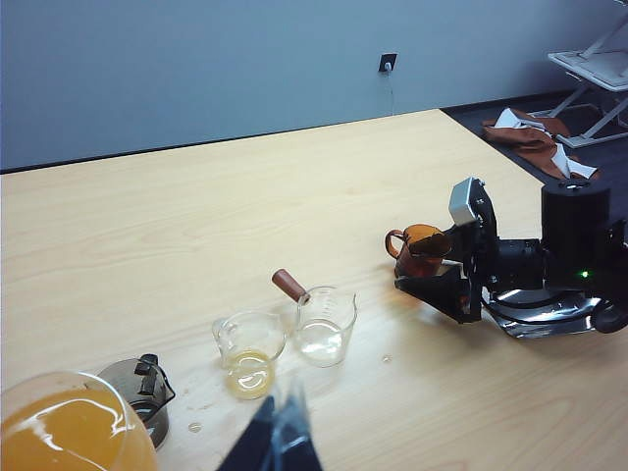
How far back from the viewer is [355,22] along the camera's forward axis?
202.8cm

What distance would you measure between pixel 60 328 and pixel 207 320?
0.142m

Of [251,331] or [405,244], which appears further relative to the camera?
[405,244]

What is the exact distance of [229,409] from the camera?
0.409 meters

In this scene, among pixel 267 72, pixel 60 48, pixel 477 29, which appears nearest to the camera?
pixel 60 48

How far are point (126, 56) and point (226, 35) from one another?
384mm

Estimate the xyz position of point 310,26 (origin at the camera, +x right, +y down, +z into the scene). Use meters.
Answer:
(-0.051, -0.904, 1.919)

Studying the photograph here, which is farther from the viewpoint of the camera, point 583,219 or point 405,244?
point 405,244

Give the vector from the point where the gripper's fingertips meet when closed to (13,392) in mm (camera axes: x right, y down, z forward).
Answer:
(-132, 33, 109)

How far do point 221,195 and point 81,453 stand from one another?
18.67 inches

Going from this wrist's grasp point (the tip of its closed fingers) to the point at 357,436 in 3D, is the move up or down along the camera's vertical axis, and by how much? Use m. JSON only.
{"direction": "down", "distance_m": 0.143}

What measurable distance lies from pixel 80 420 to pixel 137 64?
1719 millimetres

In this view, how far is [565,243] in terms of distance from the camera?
0.448 m

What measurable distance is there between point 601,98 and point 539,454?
3.381m

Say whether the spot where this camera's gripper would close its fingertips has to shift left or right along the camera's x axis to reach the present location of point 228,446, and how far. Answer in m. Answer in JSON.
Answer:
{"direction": "left", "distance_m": 0.072}

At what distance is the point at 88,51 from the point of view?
154.9cm

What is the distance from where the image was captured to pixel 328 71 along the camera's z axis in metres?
2.108

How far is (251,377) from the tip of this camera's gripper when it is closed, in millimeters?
360

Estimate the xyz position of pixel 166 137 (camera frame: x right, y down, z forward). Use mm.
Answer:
(-664, -421, 1900)

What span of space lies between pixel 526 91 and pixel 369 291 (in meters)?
2.927

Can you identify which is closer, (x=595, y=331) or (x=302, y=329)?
(x=302, y=329)

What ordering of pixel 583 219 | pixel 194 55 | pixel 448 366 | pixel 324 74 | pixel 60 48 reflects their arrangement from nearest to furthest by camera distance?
pixel 583 219 < pixel 448 366 < pixel 60 48 < pixel 194 55 < pixel 324 74

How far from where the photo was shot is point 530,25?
2599mm

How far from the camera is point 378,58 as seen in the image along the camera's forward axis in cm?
222.3

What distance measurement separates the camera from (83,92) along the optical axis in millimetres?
1622

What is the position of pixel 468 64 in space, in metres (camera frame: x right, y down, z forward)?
(0.836, -0.988, 2.563)

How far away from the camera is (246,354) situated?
0.453 m
